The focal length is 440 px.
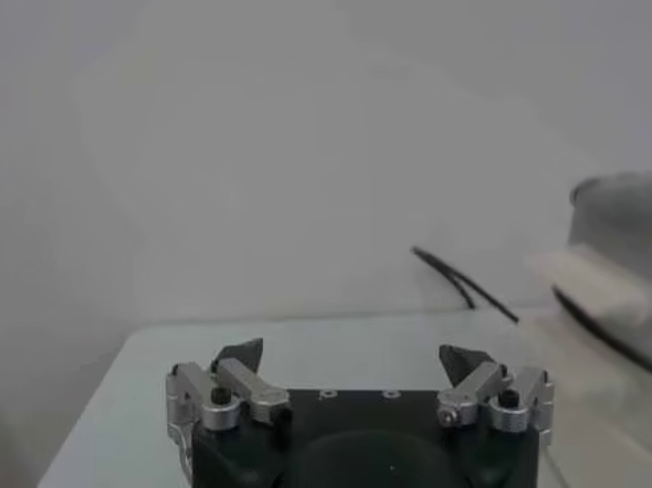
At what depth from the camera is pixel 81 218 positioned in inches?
20.19

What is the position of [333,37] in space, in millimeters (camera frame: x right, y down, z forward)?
(9, -220, 465)

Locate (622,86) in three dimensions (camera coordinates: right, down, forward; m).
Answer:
(0.345, -0.183, 0.503)

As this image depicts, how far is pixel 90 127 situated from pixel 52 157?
57mm

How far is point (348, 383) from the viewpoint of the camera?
18.17 inches

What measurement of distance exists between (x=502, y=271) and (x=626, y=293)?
1.154 feet

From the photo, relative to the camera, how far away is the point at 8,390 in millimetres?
577

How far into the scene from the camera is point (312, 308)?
0.580 metres

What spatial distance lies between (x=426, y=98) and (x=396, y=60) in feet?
0.182

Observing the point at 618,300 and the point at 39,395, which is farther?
the point at 39,395

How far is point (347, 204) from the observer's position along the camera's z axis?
53.6 centimetres

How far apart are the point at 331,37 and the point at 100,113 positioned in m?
0.263

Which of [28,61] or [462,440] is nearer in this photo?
[462,440]

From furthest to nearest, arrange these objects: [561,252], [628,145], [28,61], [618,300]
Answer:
[628,145] > [28,61] > [561,252] > [618,300]

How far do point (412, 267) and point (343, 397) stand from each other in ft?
1.384

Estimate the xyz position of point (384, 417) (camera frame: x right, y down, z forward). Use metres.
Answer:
(0.020, 0.061, 0.152)

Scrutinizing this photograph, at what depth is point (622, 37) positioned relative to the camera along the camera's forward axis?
481 millimetres

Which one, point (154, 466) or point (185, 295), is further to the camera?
point (185, 295)

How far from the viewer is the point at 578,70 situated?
0.492 metres

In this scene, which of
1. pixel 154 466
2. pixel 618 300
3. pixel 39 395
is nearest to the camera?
pixel 618 300

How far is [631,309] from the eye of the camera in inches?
9.40

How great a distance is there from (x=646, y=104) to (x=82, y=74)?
0.639 metres

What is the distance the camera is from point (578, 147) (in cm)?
53.0
